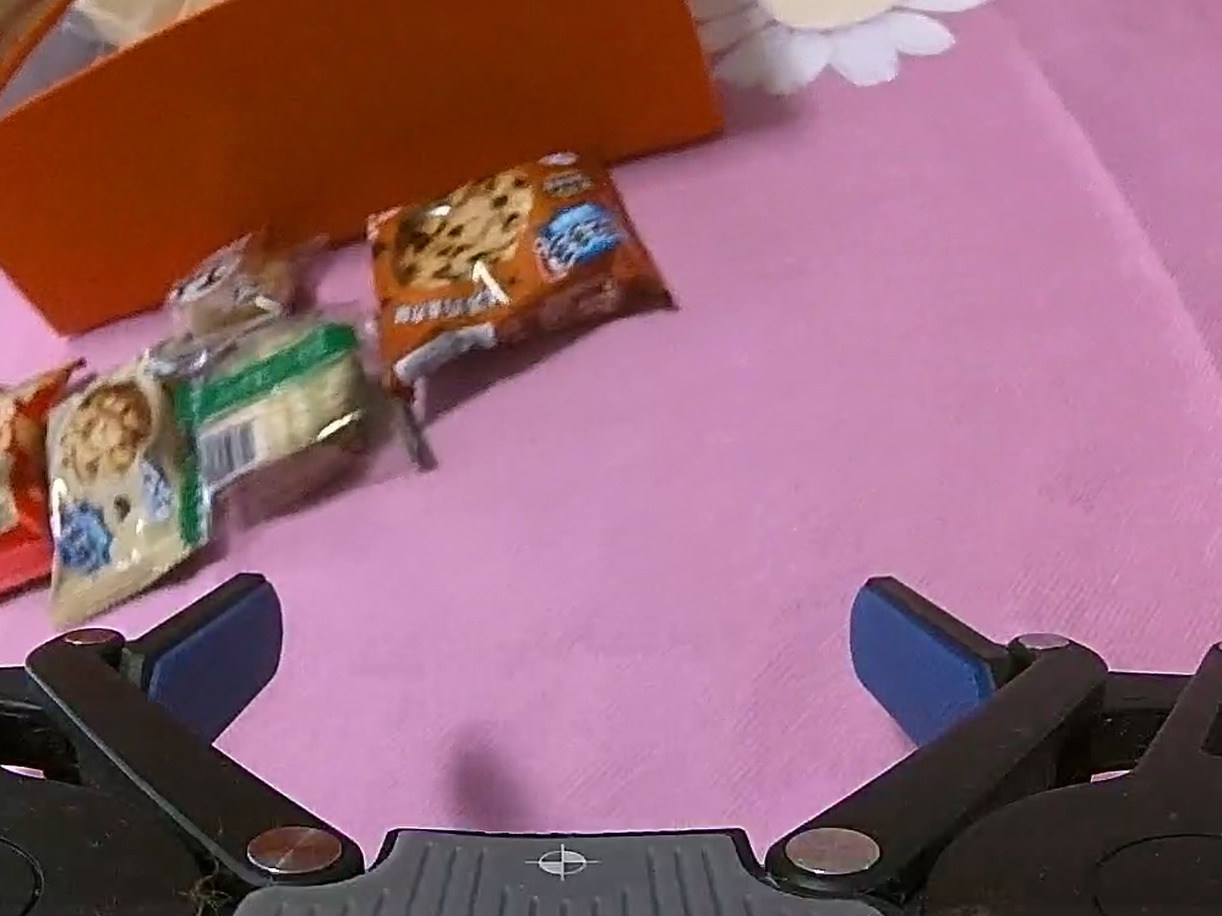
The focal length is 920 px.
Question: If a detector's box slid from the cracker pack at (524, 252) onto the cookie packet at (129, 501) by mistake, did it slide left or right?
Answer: Left

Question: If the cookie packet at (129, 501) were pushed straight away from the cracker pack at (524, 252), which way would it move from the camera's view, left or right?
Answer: Left

